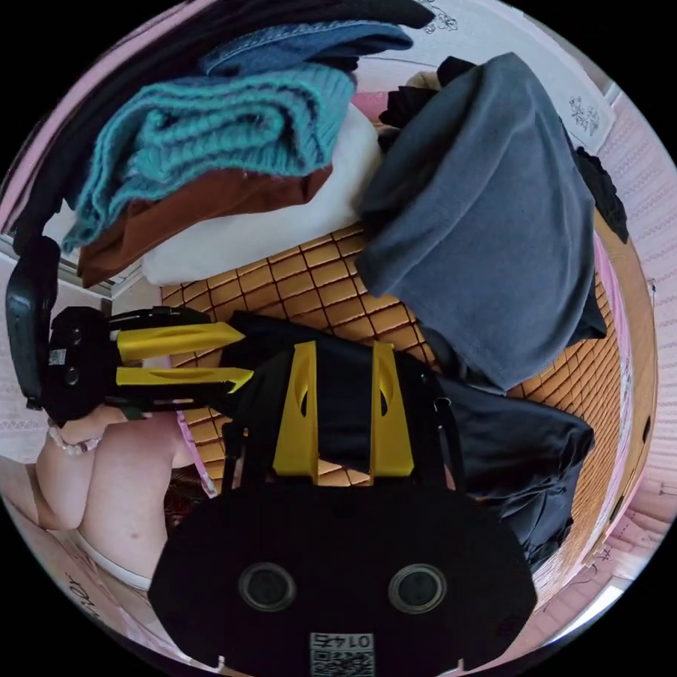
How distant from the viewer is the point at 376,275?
0.550 ft

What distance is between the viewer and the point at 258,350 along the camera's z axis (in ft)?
0.720

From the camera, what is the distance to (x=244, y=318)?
0.225 m

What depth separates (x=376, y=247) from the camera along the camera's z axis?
156mm

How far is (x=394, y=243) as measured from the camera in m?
0.148
